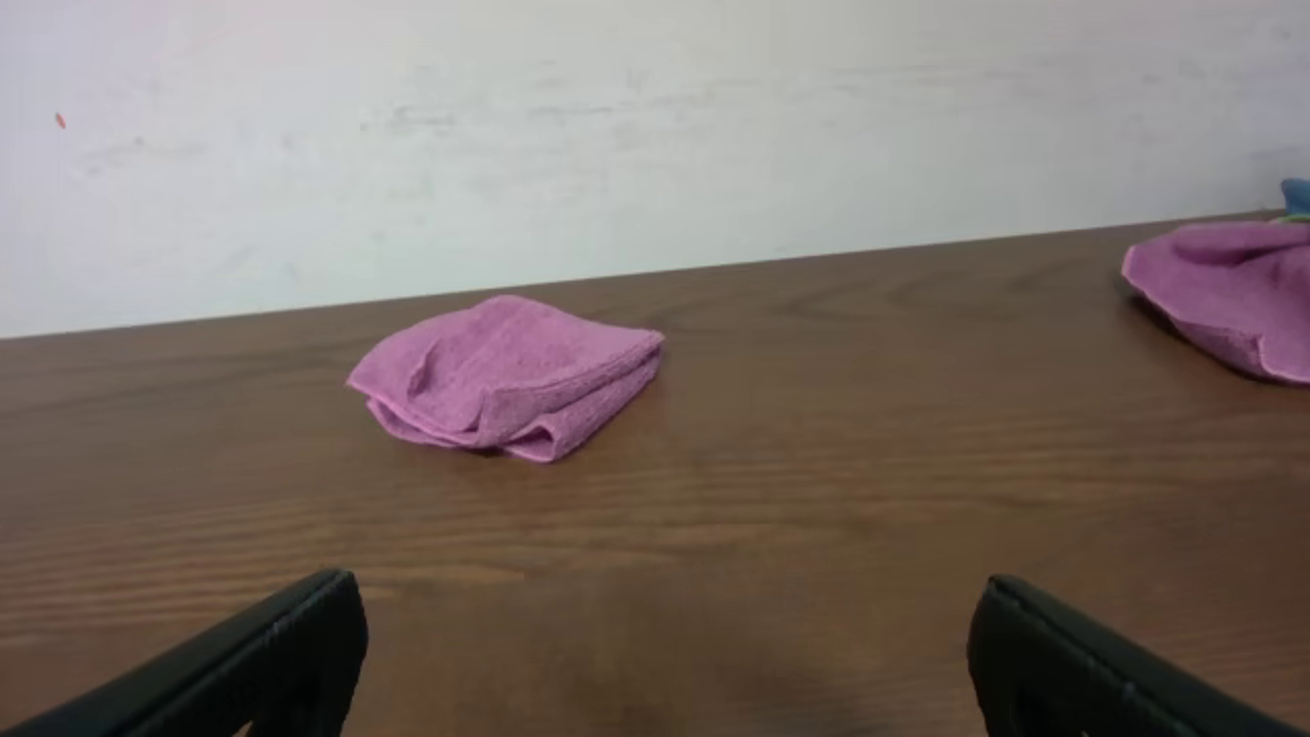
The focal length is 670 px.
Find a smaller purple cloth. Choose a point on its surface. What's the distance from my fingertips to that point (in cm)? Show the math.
Where the fingertips would meet: pixel (653, 605), depth ~ 9.5 cm
Smaller purple cloth: pixel (529, 392), depth ~ 39.0 cm
Forward = object depth - fingertip depth = 39.0 - 9.5 = 29.5 cm
Right of the fingertips ~ -7.6 cm
Down from the fingertips ~ -2.1 cm
Distance = sqrt(forward**2 + right**2 + down**2) = sqrt(29.5**2 + (-7.6)**2 + (-2.1)**2) = 30.5 cm
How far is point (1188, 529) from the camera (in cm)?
32.3
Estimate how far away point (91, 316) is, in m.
0.613
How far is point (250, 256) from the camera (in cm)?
60.9
